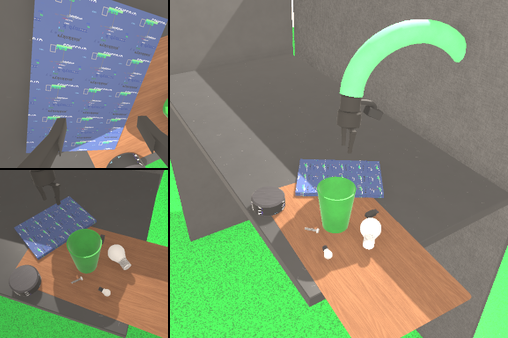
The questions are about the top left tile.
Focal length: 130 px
Relative to the camera, the book near (88,69) sits at a depth of 17 centimetres.
From pixel (87,38) to the book near (88,69) it is 4 centimetres.
In camera coordinates, pixel (106,85) has a depth of 19 centimetres.
Comparing how far pixel (65,161) and pixel (113,87) are from the camera, the farther is pixel (65,161).
